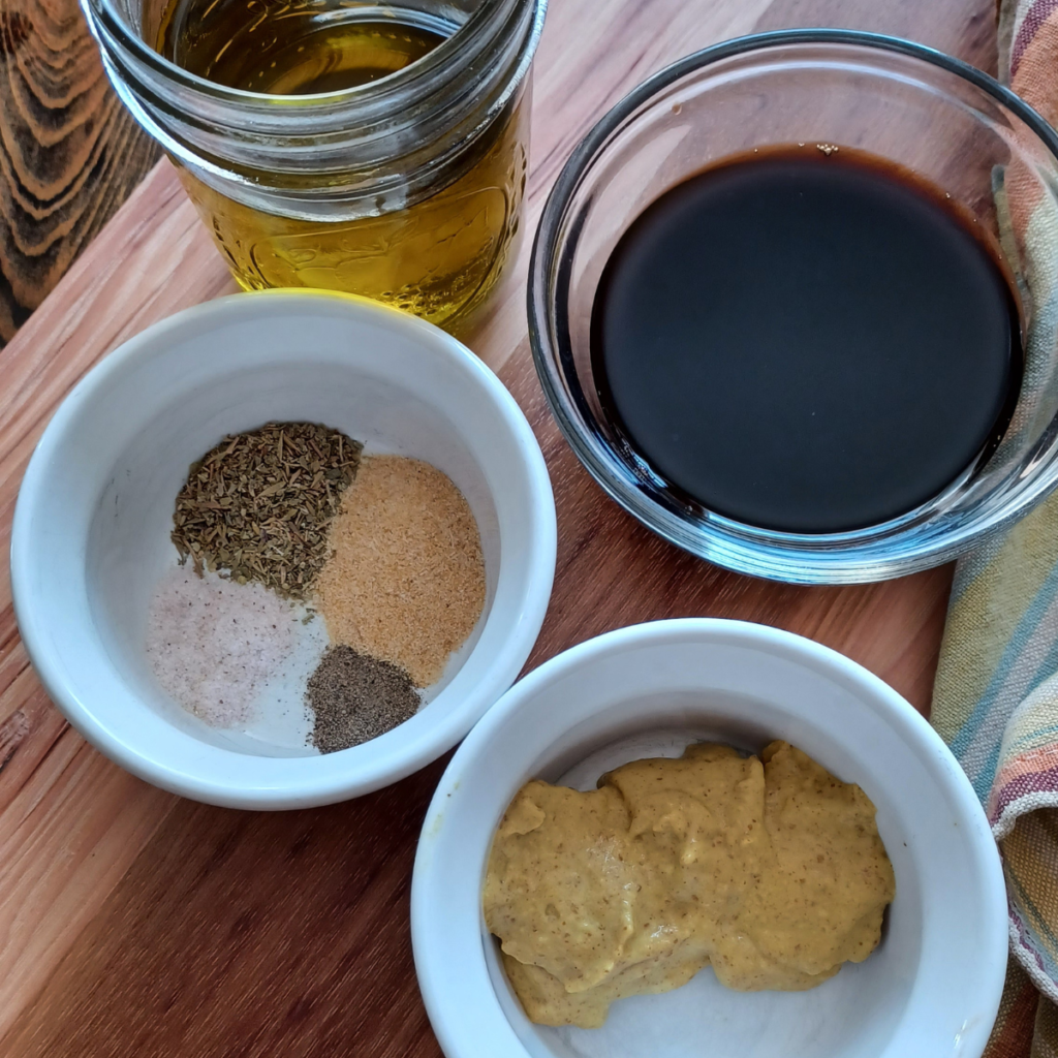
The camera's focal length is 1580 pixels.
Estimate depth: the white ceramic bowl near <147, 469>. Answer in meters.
0.270 meters
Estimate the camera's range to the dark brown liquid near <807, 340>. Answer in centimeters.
27.1 centimeters
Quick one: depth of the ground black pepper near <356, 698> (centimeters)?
26.6 centimeters
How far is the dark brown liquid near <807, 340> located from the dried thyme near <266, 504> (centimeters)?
9.8 centimeters
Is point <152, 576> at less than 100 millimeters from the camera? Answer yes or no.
no
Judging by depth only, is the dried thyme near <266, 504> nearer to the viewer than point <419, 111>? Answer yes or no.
no
